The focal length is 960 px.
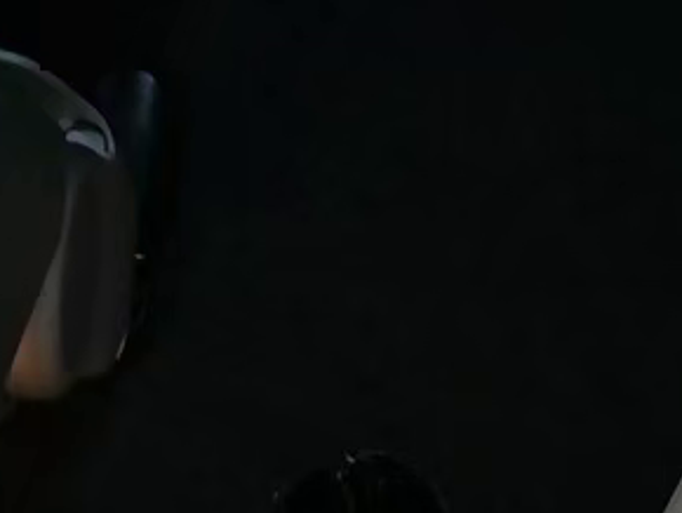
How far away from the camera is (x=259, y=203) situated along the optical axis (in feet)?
2.113

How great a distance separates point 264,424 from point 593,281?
0.826 feet

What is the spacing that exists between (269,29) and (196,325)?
0.670 feet

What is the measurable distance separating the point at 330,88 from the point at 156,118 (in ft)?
0.385

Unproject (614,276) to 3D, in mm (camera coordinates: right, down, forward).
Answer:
(190, 14, 675)

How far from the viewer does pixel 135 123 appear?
620 millimetres

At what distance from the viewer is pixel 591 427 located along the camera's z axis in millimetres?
681

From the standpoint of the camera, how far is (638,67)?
65.6cm

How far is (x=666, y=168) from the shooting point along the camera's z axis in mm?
665

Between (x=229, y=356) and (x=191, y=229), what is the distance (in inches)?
3.64

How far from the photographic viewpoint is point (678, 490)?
2.337ft

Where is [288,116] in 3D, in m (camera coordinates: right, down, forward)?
(-0.036, -0.094, 0.638)

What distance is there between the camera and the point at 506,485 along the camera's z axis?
0.691 meters

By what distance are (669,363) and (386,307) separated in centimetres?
20.2

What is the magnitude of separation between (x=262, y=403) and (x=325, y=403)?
45 mm

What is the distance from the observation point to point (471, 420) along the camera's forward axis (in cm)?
68.3

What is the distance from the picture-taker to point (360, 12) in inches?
24.91

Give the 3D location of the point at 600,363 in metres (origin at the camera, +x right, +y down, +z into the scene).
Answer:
(0.182, 0.075, 0.676)
